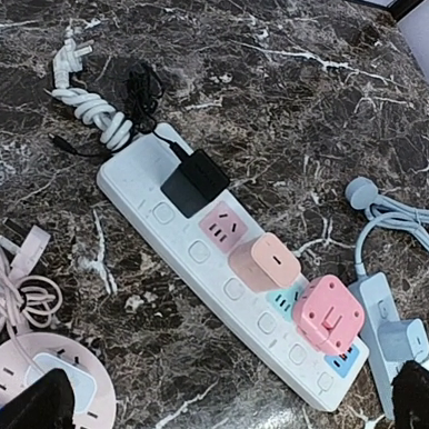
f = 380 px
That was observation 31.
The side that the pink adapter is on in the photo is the right.
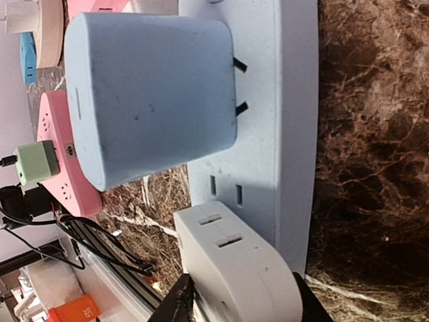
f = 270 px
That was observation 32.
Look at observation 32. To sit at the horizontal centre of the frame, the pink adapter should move right.
